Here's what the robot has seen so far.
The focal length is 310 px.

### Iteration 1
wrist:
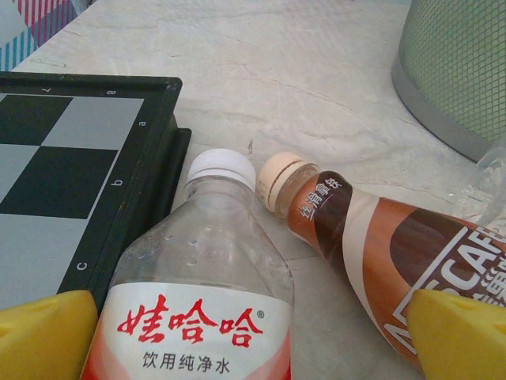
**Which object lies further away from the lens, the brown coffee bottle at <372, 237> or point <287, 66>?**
point <287, 66>


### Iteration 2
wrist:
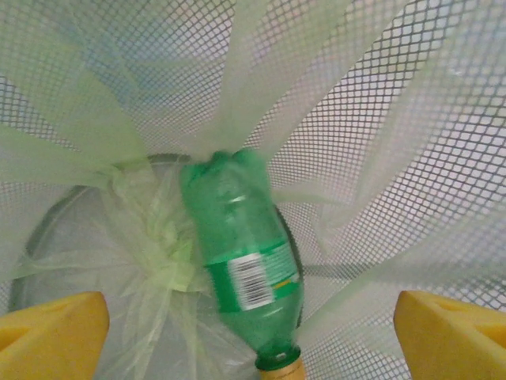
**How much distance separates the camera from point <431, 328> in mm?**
76


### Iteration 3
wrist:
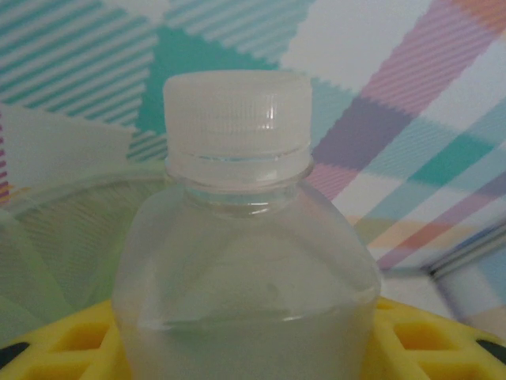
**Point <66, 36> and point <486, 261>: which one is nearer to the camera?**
point <66, 36>

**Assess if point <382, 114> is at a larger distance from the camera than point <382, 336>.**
Yes.

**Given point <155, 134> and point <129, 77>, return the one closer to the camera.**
point <129, 77>


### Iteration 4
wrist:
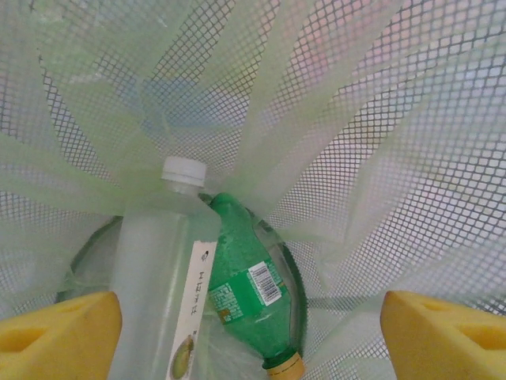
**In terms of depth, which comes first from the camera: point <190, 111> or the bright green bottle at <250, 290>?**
point <190, 111>

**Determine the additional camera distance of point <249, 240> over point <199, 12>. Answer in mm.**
140


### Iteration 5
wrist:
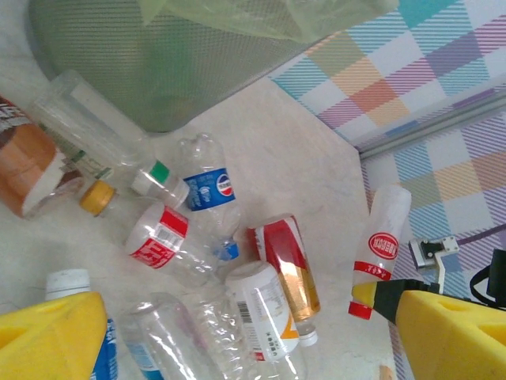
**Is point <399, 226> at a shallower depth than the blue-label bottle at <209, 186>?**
No.

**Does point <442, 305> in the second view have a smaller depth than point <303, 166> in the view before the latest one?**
Yes.

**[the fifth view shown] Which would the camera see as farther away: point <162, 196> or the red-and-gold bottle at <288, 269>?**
red-and-gold bottle at <288, 269>

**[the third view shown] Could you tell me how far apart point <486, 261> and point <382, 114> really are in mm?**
621

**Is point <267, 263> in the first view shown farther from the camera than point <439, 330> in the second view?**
Yes.

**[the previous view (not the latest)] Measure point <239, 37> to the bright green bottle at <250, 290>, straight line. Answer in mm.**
189

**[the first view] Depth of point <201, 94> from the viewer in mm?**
243

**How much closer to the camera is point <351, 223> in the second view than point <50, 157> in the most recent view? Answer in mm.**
52

